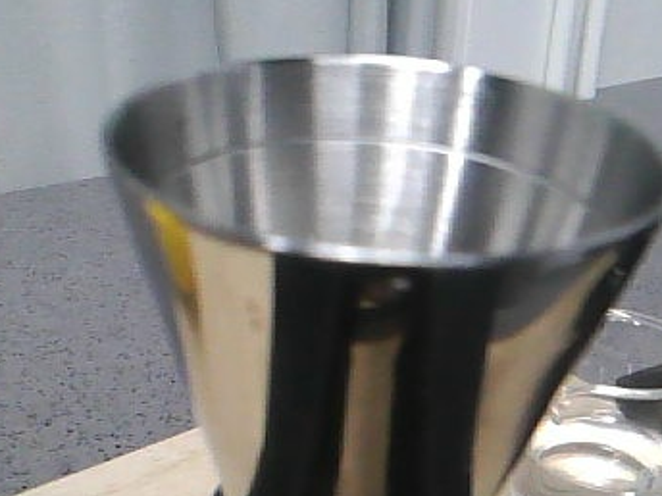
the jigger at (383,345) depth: 63 mm
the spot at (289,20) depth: 711 mm
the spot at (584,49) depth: 902 mm
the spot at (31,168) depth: 636 mm
